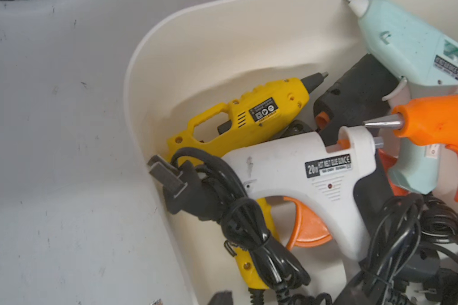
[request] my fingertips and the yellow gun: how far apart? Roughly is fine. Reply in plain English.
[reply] The yellow gun is 13 cm away.
